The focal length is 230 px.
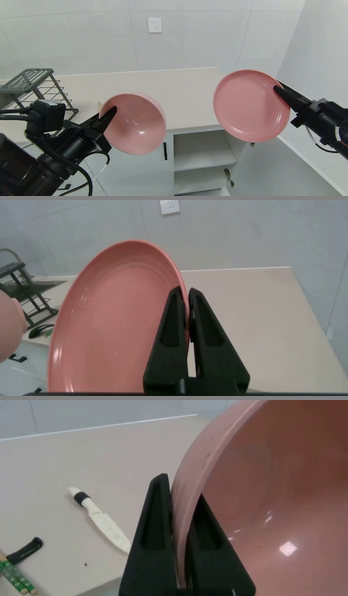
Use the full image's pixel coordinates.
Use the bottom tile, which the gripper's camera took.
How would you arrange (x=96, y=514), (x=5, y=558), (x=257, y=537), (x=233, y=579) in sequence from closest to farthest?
(x=233, y=579)
(x=257, y=537)
(x=5, y=558)
(x=96, y=514)

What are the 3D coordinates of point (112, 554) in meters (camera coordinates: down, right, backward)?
(0.084, -0.092, -0.331)

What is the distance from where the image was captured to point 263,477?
158mm

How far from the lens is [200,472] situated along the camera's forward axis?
80 mm

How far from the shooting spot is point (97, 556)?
0.33 m

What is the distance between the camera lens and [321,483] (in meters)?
0.16

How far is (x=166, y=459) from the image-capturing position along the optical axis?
632 mm

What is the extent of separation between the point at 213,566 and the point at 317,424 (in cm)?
11.5

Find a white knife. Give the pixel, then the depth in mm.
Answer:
(101,519), 382 mm

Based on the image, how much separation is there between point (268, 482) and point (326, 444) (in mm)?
40

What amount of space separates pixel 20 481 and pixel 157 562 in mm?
535

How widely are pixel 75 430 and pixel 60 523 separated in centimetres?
45.2

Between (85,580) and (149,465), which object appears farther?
(149,465)

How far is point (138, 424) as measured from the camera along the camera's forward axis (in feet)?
2.68

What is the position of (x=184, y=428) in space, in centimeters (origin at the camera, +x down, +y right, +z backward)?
(-26.3, 3.7, -85.1)

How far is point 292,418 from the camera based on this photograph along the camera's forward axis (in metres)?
0.13

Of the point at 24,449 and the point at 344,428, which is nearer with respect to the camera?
the point at 344,428

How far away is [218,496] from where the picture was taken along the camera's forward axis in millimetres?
149
